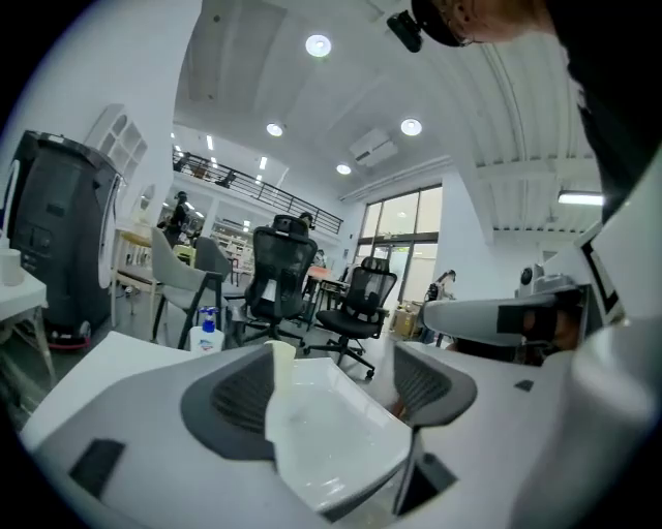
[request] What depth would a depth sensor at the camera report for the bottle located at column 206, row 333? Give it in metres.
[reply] 0.27
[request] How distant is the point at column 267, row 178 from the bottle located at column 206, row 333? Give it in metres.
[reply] 7.85
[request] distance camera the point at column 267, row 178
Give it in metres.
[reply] 6.31
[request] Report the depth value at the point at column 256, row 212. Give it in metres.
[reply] 4.90
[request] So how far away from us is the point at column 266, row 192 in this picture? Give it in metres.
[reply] 5.30
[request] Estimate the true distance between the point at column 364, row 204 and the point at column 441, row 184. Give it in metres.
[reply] 3.06
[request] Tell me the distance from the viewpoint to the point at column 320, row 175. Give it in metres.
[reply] 6.03
